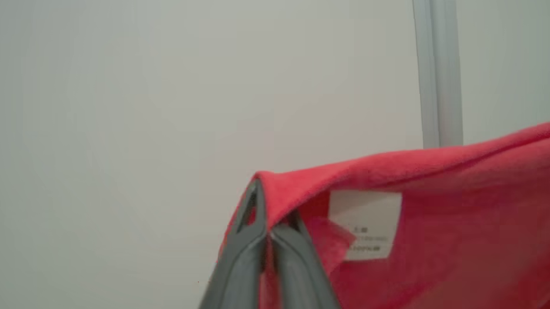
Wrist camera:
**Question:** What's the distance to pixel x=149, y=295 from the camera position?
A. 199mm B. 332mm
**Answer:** B

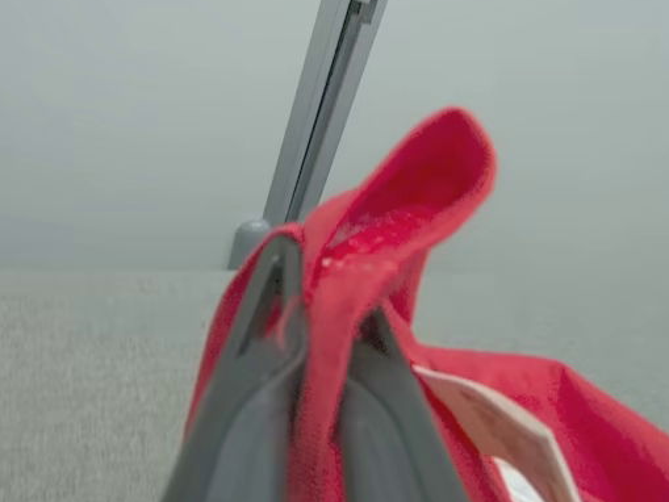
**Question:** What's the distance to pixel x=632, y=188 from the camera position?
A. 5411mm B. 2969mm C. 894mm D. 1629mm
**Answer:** C

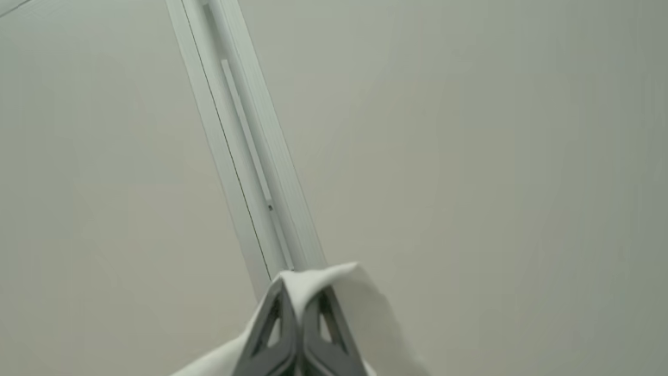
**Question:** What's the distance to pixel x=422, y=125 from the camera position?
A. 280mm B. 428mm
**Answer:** B

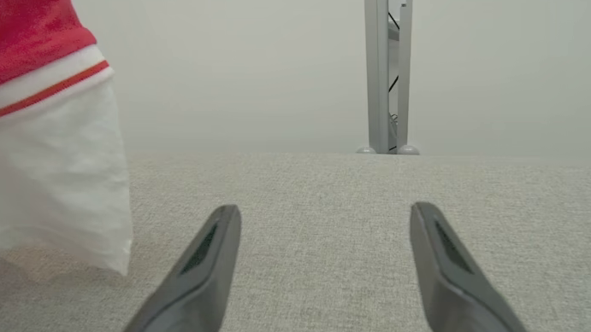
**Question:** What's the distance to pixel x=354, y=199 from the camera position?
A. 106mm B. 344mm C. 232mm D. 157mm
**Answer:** B

